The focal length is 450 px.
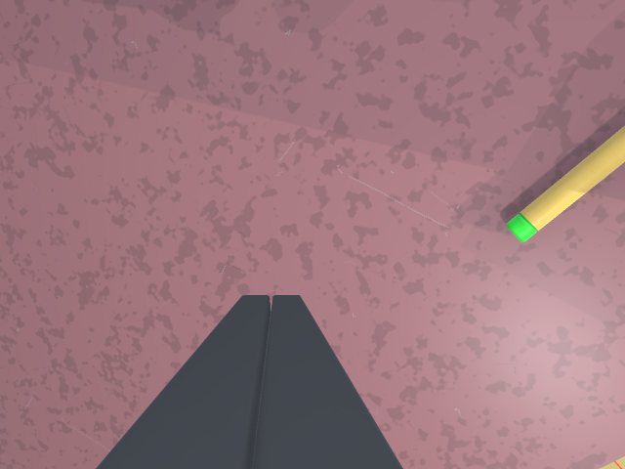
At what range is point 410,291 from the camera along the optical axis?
0.27 m

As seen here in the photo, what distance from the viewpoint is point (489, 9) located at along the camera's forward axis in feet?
0.74

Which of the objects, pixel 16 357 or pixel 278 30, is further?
pixel 16 357

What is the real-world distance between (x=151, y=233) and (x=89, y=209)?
48 millimetres

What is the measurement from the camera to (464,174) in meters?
0.24

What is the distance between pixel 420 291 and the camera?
266mm

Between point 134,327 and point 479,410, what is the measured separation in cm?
23.7

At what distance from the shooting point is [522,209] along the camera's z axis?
0.24 meters

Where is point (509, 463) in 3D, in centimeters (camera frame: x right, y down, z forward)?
(12.2, 14.2, 27.8)

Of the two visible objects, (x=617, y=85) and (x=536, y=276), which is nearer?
(x=617, y=85)

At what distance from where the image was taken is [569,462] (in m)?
0.27

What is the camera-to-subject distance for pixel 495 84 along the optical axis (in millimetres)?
231

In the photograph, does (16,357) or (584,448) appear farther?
(16,357)

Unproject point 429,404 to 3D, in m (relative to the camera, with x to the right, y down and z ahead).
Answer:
(0.073, 0.106, 0.281)

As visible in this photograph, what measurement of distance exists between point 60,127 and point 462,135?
0.25m

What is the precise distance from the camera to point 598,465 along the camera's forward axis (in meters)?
0.27
